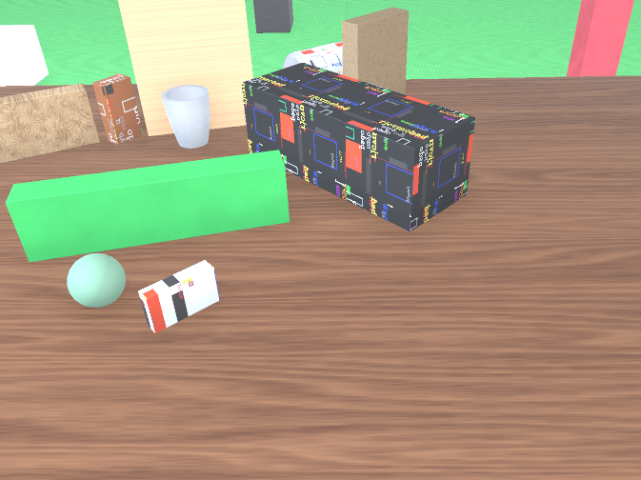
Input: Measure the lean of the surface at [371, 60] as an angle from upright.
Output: 0°
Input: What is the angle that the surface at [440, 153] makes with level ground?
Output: 90°
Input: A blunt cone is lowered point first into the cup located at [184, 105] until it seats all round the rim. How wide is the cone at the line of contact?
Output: 4.4 cm
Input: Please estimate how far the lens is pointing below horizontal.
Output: 35°
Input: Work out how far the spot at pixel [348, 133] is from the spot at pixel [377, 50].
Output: 23.6 cm
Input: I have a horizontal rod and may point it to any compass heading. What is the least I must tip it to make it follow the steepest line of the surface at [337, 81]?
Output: 0°
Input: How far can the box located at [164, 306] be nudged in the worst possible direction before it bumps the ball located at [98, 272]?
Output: 3.2 cm
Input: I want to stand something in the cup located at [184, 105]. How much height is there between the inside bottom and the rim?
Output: 6.1 cm
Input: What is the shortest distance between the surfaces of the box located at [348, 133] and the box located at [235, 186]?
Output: 4.9 cm
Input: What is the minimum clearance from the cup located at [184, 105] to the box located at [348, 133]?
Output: 5.4 cm
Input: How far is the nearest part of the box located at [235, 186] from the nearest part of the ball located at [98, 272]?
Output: 5.0 cm
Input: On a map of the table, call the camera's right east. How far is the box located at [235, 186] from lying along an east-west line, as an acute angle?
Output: 12°
